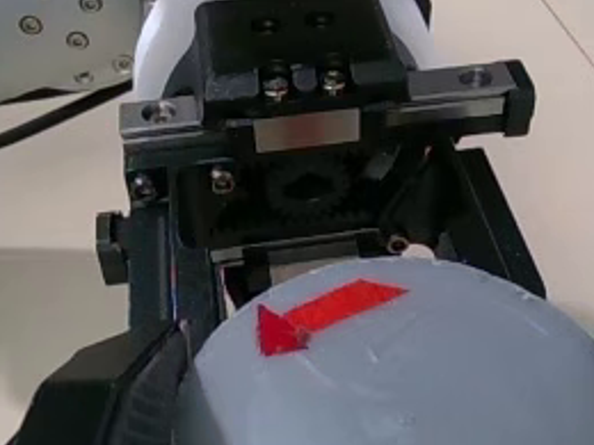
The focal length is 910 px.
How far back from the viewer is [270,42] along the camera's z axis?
16.8cm

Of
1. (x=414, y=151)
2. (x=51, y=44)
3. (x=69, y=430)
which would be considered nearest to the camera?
(x=69, y=430)

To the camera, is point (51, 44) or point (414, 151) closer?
point (414, 151)

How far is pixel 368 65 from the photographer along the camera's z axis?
6.47 inches

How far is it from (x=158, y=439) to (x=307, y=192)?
95 millimetres

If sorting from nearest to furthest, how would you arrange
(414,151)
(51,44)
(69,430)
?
(69,430) → (414,151) → (51,44)

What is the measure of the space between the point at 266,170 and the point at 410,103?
29 millimetres

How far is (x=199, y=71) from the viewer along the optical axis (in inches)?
6.57

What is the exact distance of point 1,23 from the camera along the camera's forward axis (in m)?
0.25

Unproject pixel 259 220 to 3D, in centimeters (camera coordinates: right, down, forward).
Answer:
(-0.7, 0.0, 17.9)

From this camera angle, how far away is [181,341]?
9.8 centimetres

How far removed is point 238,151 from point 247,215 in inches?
0.69

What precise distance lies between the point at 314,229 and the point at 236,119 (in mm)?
33

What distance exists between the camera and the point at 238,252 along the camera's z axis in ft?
0.59

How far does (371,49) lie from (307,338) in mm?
84

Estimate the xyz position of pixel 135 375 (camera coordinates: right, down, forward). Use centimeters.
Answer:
(-1.4, 1.4, 8.2)

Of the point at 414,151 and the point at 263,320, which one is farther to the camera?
the point at 414,151

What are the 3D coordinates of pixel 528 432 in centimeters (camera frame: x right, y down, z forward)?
(2.3, 2.0, 8.6)

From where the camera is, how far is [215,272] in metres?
0.17

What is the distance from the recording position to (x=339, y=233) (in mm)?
186

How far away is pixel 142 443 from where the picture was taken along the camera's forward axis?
8.1cm
